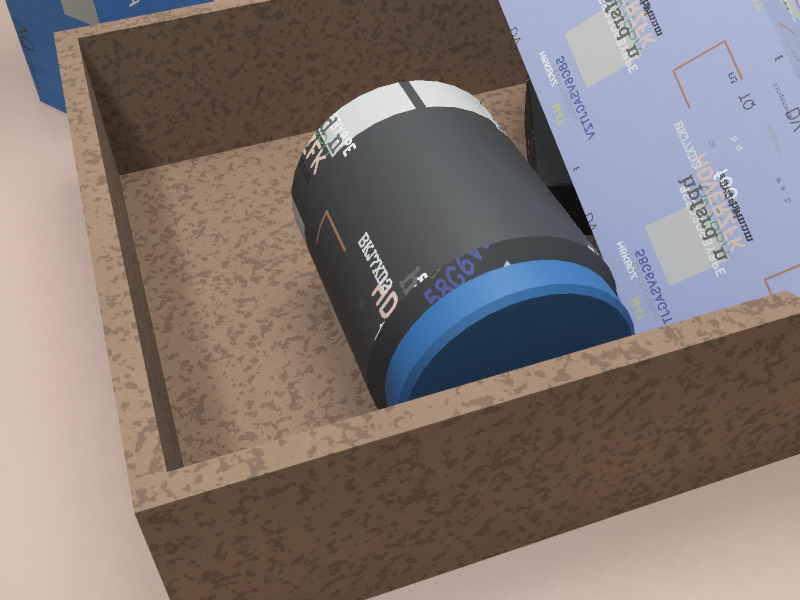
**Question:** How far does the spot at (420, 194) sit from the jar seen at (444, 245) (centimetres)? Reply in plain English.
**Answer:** Estimated: 2.5cm.

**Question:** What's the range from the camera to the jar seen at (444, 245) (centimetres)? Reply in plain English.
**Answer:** I'd estimate 28.3cm.

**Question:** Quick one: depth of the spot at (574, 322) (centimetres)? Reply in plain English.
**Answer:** It's about 28.2cm away.

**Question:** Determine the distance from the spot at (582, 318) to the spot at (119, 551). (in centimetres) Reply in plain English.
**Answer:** About 16.6cm, straight-line.

